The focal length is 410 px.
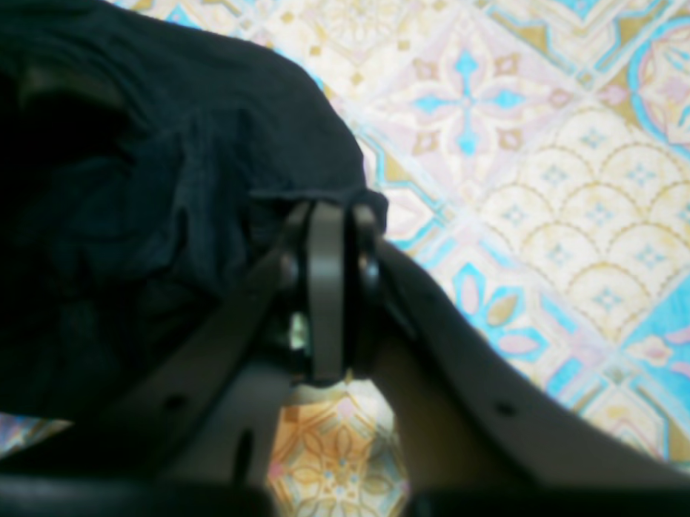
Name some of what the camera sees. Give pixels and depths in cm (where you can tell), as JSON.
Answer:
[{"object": "table", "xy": [604, 175], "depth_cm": 20.4}, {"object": "t-shirt", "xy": [86, 175]}]

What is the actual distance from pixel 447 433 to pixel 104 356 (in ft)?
0.610

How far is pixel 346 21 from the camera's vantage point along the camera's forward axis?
9.56 inches

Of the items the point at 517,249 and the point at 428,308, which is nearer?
the point at 428,308

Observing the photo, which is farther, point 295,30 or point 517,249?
point 295,30

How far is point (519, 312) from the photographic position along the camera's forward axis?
194mm

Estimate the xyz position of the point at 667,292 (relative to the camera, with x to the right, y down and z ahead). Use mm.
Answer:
(147, 15, 188)

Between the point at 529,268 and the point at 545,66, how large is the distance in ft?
0.371

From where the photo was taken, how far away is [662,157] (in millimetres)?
203

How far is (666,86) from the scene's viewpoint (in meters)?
0.211

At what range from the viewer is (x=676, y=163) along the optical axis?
0.660ft

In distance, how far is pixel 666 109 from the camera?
0.208 m

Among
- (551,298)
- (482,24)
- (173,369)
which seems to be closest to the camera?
(173,369)

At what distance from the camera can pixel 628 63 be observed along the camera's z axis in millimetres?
216

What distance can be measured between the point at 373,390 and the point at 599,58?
211 millimetres

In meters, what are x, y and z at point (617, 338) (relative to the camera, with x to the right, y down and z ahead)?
(0.124, 0.036, 0.186)

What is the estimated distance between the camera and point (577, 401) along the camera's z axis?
0.182 meters

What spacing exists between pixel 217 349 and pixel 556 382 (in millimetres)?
170
